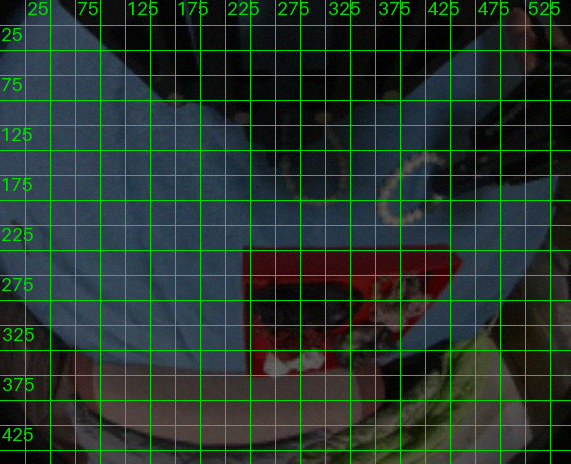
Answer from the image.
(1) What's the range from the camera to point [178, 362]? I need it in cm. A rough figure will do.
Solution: about 29 cm
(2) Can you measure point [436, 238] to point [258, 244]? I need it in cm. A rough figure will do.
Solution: about 19 cm
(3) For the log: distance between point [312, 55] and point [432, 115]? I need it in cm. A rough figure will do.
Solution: about 10 cm
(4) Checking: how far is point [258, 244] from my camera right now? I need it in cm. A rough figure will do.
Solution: about 17 cm
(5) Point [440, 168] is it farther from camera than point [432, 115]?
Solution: yes
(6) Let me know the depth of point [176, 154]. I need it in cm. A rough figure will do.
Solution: about 12 cm
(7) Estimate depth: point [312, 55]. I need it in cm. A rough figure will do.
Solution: about 10 cm
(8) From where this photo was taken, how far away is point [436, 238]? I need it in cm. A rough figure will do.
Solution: about 20 cm
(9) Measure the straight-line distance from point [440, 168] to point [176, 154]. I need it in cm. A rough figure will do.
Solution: about 21 cm
